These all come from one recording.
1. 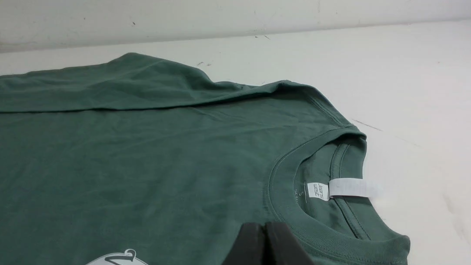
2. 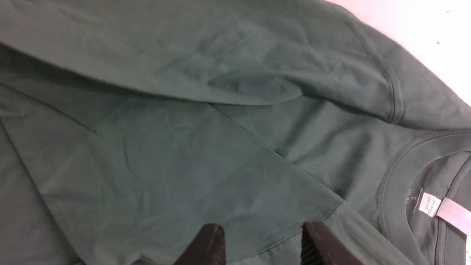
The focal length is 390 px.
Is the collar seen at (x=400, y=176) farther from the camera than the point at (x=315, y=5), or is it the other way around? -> the point at (x=315, y=5)
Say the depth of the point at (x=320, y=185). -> approximately 39.6 cm
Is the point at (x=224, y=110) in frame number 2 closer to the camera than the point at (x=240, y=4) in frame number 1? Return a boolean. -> true
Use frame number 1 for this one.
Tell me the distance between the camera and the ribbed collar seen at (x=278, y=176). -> approximately 37.1 cm
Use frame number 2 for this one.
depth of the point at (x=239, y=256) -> approximately 36.5 cm
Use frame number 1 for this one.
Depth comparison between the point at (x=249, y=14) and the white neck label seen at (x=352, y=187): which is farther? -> the point at (x=249, y=14)
